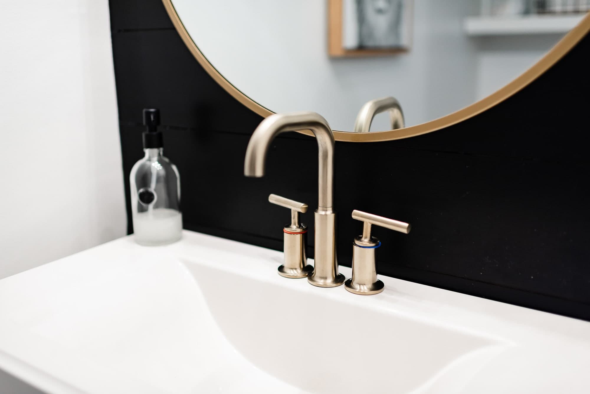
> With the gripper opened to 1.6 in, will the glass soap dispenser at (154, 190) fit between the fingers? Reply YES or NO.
NO
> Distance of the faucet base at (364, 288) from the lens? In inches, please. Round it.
37 in
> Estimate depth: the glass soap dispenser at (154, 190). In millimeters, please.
1093 mm
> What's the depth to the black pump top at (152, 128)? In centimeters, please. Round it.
106 cm
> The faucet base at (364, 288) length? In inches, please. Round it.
2 in
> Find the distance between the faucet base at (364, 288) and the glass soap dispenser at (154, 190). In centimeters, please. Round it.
36 cm
